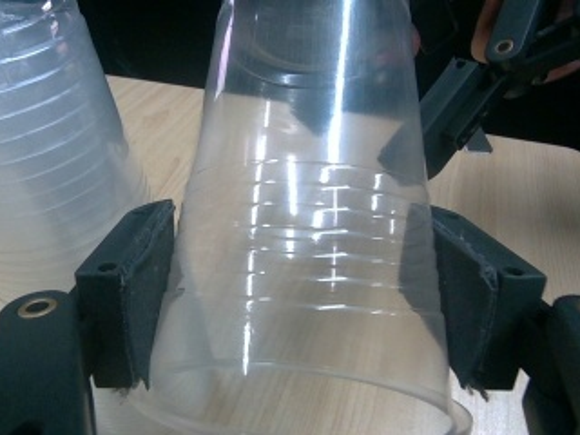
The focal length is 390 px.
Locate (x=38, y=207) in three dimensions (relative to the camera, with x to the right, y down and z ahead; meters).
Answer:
(-0.065, -0.003, 0.096)

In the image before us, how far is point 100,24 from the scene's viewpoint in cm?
121.7

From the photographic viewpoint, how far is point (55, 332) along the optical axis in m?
0.059

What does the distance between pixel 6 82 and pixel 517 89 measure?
0.473 feet

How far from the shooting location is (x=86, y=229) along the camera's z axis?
10.7 cm

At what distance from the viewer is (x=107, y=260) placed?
0.071 meters

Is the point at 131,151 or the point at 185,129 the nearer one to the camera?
the point at 131,151

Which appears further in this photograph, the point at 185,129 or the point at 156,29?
the point at 156,29

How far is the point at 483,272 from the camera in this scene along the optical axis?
70 millimetres

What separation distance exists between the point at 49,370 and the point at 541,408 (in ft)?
0.247

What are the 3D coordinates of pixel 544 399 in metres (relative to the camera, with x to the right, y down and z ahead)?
(0.040, 0.029, 0.066)

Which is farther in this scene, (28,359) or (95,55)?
(95,55)

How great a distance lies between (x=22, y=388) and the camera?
0.160 ft

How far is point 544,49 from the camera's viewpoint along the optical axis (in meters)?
0.123

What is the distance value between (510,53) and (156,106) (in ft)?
1.301

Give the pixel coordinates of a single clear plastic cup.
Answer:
(314,225)

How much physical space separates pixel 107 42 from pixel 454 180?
1.309m

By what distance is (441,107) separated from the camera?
0.126 m
